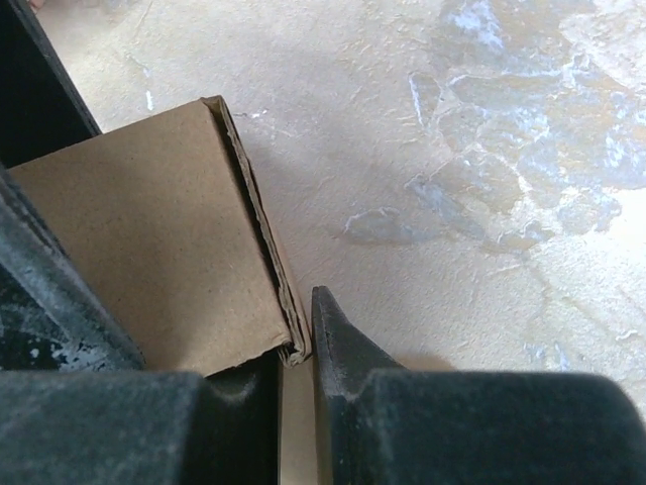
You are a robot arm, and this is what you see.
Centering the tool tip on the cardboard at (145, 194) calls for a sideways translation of 1.0 in to the left.
